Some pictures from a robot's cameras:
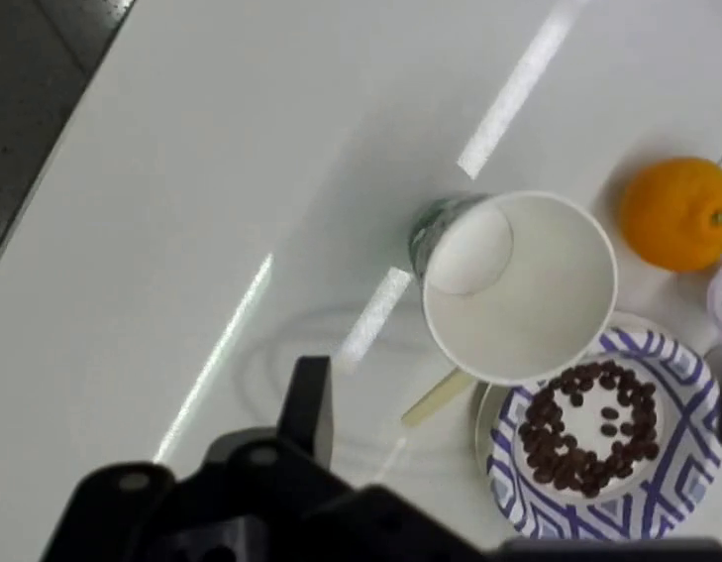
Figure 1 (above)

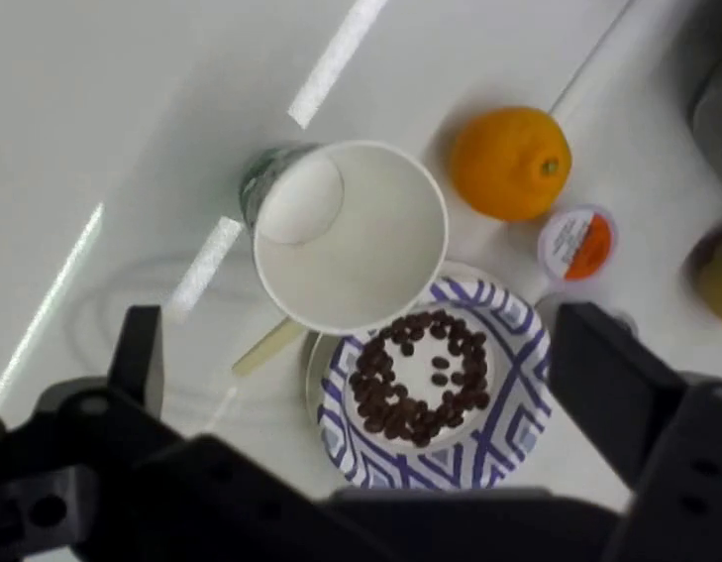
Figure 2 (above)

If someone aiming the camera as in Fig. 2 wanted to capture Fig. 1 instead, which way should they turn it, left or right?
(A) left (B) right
A
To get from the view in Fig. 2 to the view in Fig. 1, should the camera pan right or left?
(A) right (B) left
B
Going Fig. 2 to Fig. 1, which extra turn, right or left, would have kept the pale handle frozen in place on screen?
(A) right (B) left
A
